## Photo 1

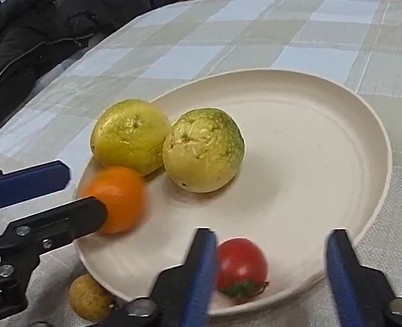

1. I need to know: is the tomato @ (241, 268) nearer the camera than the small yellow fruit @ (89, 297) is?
Yes.
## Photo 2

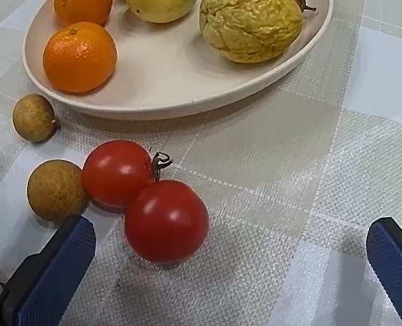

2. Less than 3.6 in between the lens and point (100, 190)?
No.
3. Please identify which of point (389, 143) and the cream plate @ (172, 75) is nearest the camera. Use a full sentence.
Out of point (389, 143) and the cream plate @ (172, 75), closest to the camera is point (389, 143).
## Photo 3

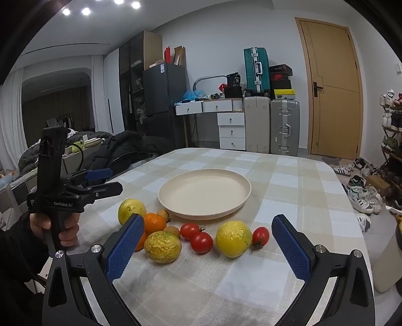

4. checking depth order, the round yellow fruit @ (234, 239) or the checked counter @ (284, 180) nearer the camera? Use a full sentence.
Looking at the round yellow fruit @ (234, 239) and the checked counter @ (284, 180), the camera sits closer to the round yellow fruit.
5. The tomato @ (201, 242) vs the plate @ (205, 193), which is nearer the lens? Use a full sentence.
In the depth comparison of the tomato @ (201, 242) and the plate @ (205, 193), the closer one is the tomato.
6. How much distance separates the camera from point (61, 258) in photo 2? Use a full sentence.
From where the picture was taken, point (61, 258) in photo 2 is about 3.5 in away.
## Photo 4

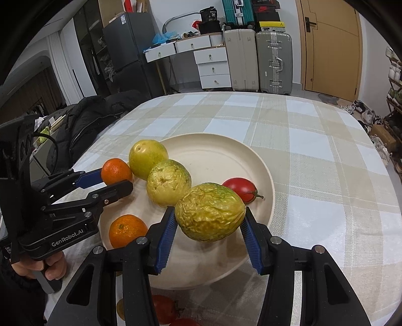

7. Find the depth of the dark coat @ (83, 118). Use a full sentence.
In this image, the depth of the dark coat @ (83, 118) is roughly 21.4 in.
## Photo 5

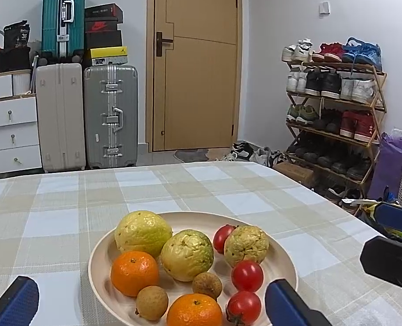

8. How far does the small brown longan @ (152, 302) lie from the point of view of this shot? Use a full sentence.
The image puts the small brown longan @ (152, 302) at a depth of 7.3 in.
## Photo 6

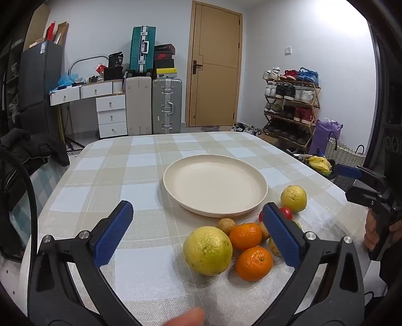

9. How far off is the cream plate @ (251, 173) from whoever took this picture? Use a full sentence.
From where the picture was taken, the cream plate @ (251, 173) is about 12.8 in away.
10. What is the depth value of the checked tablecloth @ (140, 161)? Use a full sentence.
The camera is separated from the checked tablecloth @ (140, 161) by 15.3 in.
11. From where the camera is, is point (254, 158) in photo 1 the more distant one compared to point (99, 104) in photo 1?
No.
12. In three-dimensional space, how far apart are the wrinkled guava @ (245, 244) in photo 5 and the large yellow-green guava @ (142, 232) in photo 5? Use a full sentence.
Measured point to point, the wrinkled guava @ (245, 244) in photo 5 and the large yellow-green guava @ (142, 232) in photo 5 are 4.0 in apart.
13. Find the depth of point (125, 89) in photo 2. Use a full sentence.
Along the camera's viewing axis, point (125, 89) in photo 2 is 6.7 in out.
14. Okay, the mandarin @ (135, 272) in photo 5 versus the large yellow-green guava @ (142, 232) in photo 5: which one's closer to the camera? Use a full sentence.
In the depth comparison of the mandarin @ (135, 272) in photo 5 and the large yellow-green guava @ (142, 232) in photo 5, the closer one is the mandarin.
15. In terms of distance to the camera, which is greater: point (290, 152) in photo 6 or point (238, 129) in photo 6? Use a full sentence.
Of the pair point (290, 152) in photo 6 and point (238, 129) in photo 6, the one farther out is point (238, 129) in photo 6.
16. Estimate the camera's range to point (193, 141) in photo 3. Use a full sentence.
Point (193, 141) in photo 3 sits 112.1 in from the camera.
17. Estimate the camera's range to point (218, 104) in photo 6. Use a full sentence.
The distance from the camera to point (218, 104) in photo 6 comes out to 98.9 in.
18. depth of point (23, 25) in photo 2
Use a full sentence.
The range from the camera to point (23, 25) in photo 2 is 9.4 in.
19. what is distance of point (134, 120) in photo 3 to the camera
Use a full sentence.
The distance between the lens and point (134, 120) in photo 3 is 124.3 in.
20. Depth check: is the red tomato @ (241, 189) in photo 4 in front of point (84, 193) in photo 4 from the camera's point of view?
Yes.
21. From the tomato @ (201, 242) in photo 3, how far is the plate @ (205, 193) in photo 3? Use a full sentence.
The straight-line distance between the tomato @ (201, 242) in photo 3 and the plate @ (205, 193) in photo 3 is 6.3 in.
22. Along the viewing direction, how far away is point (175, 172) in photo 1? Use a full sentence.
The image puts point (175, 172) in photo 1 at a depth of 7.9 in.
